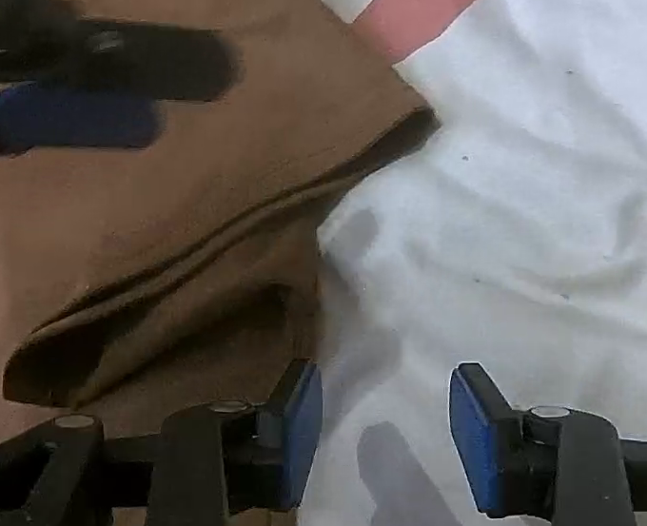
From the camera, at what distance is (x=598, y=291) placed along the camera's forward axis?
6.98 inches

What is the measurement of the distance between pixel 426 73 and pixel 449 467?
13.9 centimetres

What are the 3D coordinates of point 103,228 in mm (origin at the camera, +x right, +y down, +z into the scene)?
(-88, -13, 275)

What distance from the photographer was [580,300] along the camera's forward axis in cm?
17.9

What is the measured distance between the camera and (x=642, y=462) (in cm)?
8.5

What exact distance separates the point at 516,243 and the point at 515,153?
3.2 cm

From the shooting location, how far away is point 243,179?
9.92 inches

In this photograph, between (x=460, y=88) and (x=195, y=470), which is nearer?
(x=195, y=470)

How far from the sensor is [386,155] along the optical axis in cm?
23.6

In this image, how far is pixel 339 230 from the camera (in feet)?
0.75

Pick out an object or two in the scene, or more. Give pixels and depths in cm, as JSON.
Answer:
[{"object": "white bed sheet", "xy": [644, 156], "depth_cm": 18.9}]

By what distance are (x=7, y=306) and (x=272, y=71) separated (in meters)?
0.15

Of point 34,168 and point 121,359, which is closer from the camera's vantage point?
point 121,359

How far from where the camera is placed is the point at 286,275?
8.67 inches

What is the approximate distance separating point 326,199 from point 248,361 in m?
0.06

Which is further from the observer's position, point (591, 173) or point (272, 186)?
point (272, 186)

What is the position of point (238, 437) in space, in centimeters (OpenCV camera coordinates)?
(-1.2, 2.5, 10.0)

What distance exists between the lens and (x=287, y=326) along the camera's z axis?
0.699ft
